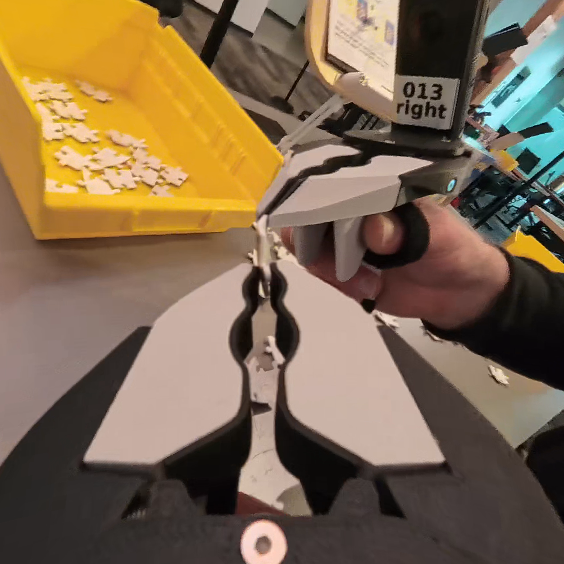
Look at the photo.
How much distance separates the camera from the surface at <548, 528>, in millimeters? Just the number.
55
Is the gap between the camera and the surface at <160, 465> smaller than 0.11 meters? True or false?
true
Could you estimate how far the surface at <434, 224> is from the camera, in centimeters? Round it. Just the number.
21
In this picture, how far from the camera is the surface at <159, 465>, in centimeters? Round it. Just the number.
6
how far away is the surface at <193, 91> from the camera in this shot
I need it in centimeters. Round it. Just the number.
41
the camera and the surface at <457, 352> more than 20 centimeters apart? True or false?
true
